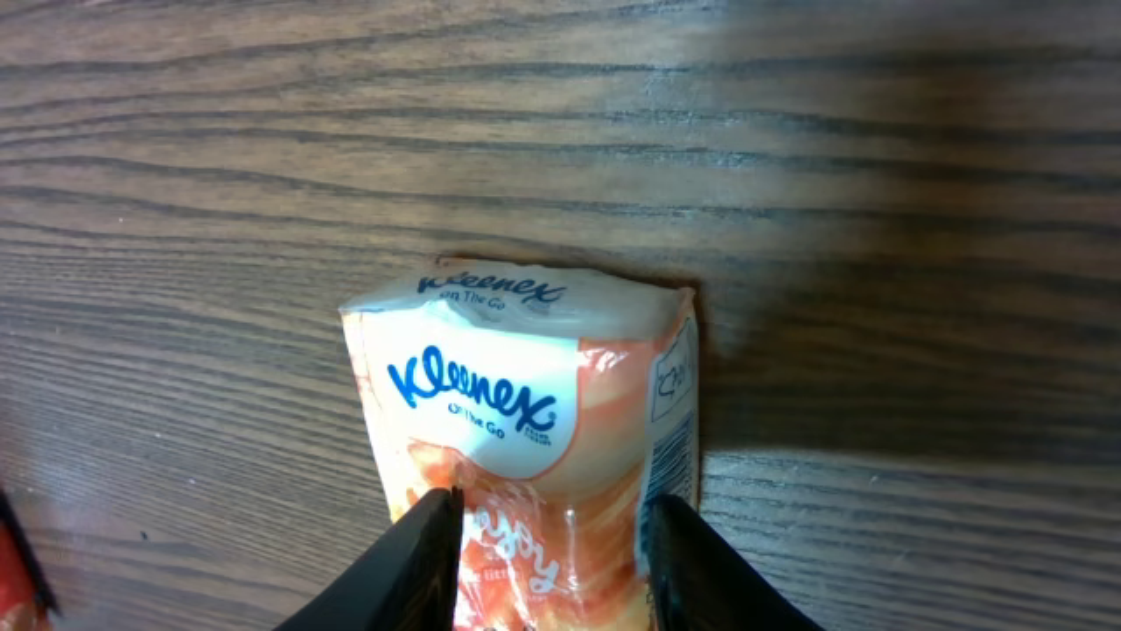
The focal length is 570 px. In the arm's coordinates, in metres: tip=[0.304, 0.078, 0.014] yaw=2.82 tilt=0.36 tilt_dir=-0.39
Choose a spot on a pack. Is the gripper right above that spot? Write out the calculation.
Pack: pixel (524, 395)
Spot straight below the gripper: (554, 522)
Offset right in the picture ~ -0.003 m
Offset up in the picture ~ 0.026 m
Picture right, in the arm's axes = (cos(yaw), sin(yaw)) = (cos(2.82), sin(2.82)) = (-0.949, 0.316)
Picture up, in the arm's axes = (-sin(yaw), cos(yaw)) = (-0.316, -0.949)
Move = offset right * picture right + offset up * picture up = -0.003 * (-0.949, 0.316) + 0.026 * (-0.316, -0.949) = (-0.005, -0.026) m
Target = tip + move = (0.304, 0.078) + (-0.005, -0.026) = (0.299, 0.052) m
Distance to move = sqrt((-0.005)**2 + (-0.026)**2) = 0.026 m
Lined up (within 0.02 m)? 0.026 >= 0.02, so no
